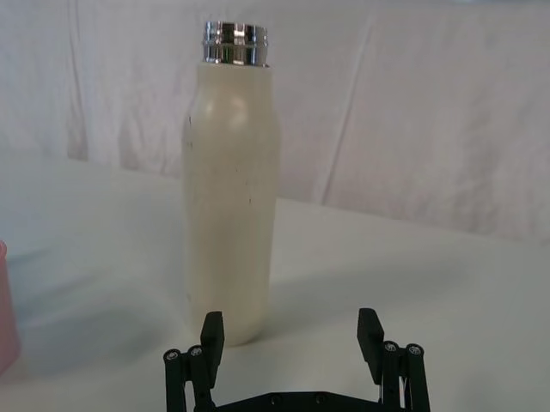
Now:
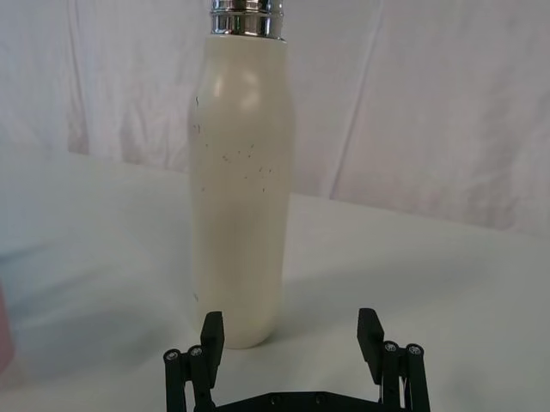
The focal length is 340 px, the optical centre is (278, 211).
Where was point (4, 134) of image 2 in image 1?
[4, 139]
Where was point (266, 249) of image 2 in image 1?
[254, 254]
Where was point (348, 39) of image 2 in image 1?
[338, 52]
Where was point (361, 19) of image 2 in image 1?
[350, 34]
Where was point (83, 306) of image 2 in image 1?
[84, 307]
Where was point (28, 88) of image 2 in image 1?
[29, 96]
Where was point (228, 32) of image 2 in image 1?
[218, 61]
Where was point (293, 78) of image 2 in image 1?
[285, 89]
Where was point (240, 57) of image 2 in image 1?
[229, 83]
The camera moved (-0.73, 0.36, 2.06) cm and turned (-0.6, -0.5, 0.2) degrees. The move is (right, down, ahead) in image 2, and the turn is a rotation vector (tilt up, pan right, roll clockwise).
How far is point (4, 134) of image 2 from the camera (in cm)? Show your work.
Match in image 1: (4, 139)
Lens distortion: small
With the camera's turn undone = (4, 139) rotated by (0.6, 0.5, -0.2) degrees = (8, 137)
Parallax in x = 8 - 4 = 4 px, too small to triangulate
Estimated depth ~ 77.0 cm
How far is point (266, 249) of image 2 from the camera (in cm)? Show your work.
Match in image 1: (254, 254)
Lens distortion: small
With the camera's turn undone = (254, 254) rotated by (0.6, 0.5, -0.2) degrees = (257, 250)
Parallax in x = 257 - 266 = -9 px, too small to triangulate
Estimated depth ~ 21.6 cm
